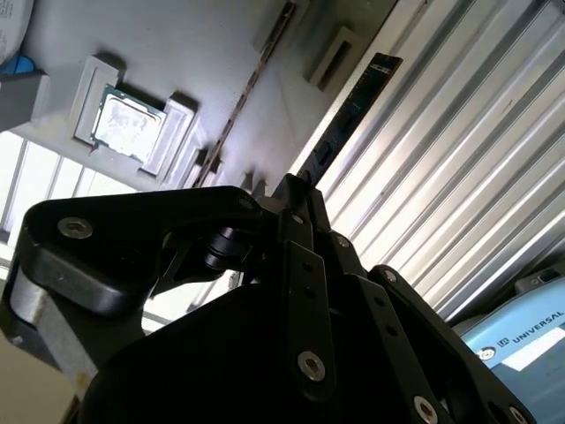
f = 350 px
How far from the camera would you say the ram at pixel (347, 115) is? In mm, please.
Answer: Approximately 143 mm.
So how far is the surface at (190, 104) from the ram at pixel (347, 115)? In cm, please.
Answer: About 11.7 cm apart.
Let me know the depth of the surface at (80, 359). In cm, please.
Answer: About 6.2 cm.
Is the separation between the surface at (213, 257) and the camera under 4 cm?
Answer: No.
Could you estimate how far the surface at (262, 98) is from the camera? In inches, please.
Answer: It's about 8.7 in away.
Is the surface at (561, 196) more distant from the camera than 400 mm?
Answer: No.
